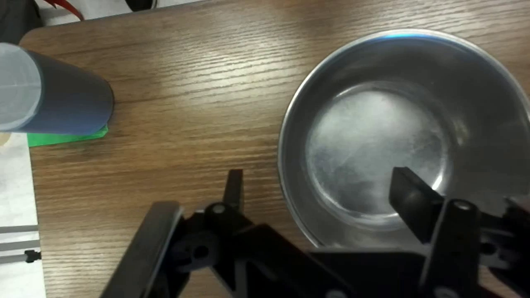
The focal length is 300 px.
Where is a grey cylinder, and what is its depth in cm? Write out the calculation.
Pixel: (62, 94)
Endpoints: (54, 133), (57, 60)
Size in pixels = √((57 − 54)² + (133 − 60)²) = 73 px
Physical size ≈ 4.2 cm
Distance from the camera = focal length × physical size ÷ size in pixels = 300 × 4.2 ÷ 73 = 17.3 cm
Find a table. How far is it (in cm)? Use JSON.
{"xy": [186, 62], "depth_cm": 20.6}
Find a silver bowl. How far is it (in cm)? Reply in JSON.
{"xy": [378, 144], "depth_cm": 19.2}
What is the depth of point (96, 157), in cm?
21.2
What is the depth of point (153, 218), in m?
0.110
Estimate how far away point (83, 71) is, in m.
0.189
